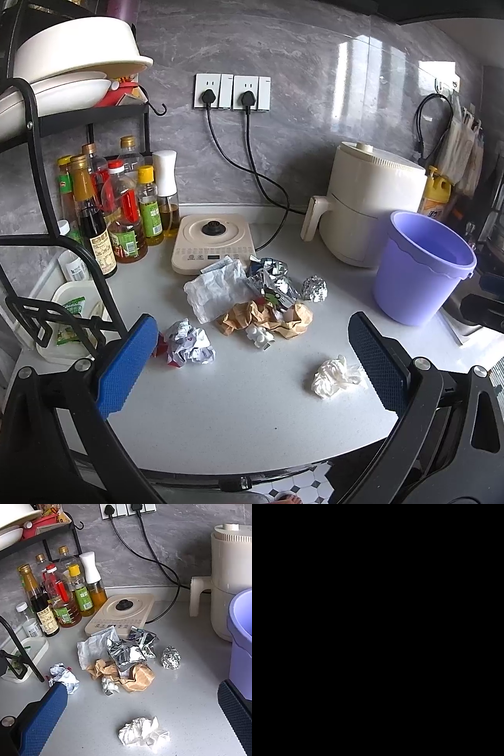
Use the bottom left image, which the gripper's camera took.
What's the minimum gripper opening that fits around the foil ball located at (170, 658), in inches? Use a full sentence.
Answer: The span of the foil ball located at (170, 658) from edge to edge is 1.6 in.
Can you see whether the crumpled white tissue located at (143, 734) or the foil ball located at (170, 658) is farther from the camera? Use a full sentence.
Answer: Given the crumpled white tissue located at (143, 734) and the foil ball located at (170, 658), the farther one from the lens is the foil ball.
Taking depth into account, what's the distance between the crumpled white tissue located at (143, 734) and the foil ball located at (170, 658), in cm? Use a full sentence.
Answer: The actual distance between the crumpled white tissue located at (143, 734) and the foil ball located at (170, 658) is close to 16.2 cm.
